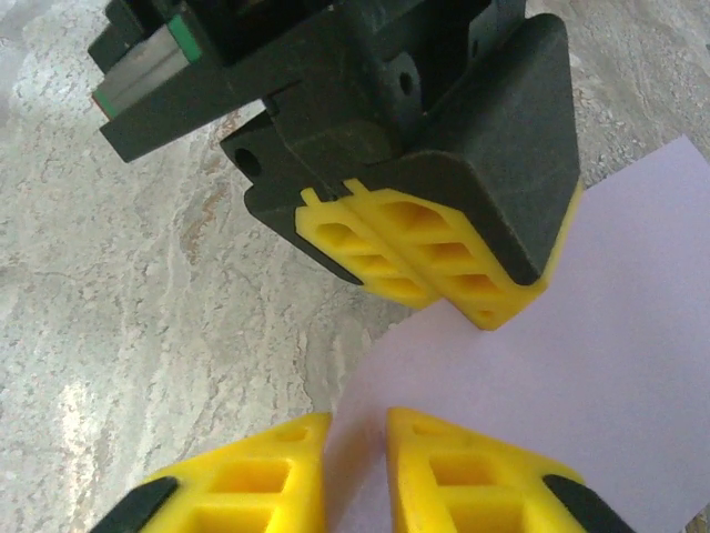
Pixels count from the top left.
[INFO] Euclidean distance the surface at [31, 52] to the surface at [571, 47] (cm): 26.0
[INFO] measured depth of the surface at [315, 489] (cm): 6.4
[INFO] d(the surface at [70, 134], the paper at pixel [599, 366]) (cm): 21.3
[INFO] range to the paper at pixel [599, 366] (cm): 13.4
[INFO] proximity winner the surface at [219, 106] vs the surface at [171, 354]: surface at [219, 106]
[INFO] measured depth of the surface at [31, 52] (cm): 19.3
